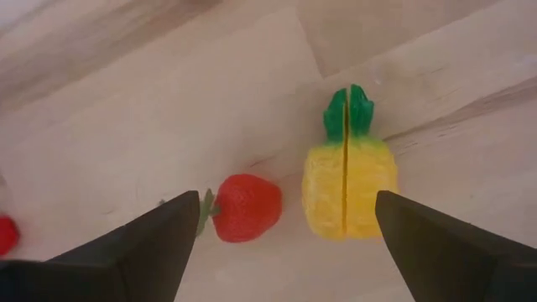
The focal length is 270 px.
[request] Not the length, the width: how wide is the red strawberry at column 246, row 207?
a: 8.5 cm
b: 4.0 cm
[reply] b: 4.0 cm
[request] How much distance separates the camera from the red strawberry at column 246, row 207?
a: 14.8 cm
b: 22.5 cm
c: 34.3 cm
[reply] a: 14.8 cm
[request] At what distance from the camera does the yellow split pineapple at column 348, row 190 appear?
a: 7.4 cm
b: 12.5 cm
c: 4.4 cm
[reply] b: 12.5 cm
